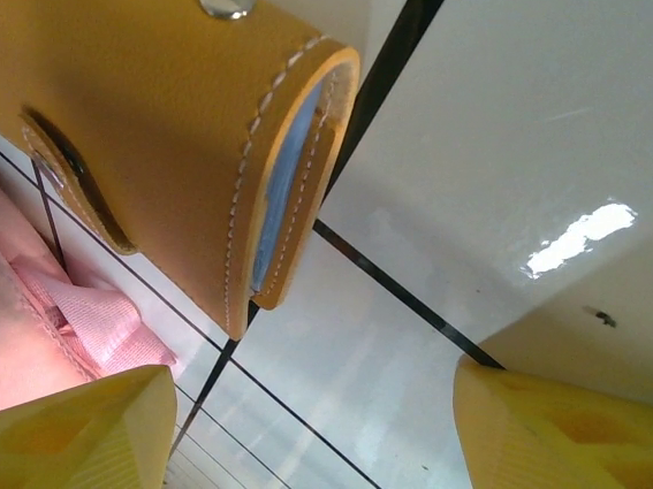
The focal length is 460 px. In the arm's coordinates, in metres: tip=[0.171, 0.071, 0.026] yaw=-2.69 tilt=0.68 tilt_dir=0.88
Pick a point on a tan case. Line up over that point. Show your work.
Tan case: pixel (131, 75)
Going straight down, the gripper lands at: (358, 325)
Offset right in the picture ≈ -0.030 m
Offset up in the picture ≈ 0.060 m
Picture right, in the arm's axes = (cos(yaw), sin(yaw)) = (cos(-2.69), sin(-2.69)) = (-0.900, -0.436)
Picture up, in the arm's axes = (-sin(yaw), cos(yaw)) = (0.436, -0.900)
Move = offset right · picture right + offset up · picture up = -0.030 · (-0.900, -0.436) + 0.060 · (0.436, -0.900) = (0.053, -0.041) m
New position = tip + move = (0.171, 0.071) + (0.053, -0.041) = (0.224, 0.030) m
Distance to move = √(0.053² + (-0.041)²) = 0.067 m
Lined up to begin with (within 0.02 m)? 0.067 ≥ 0.02, so no
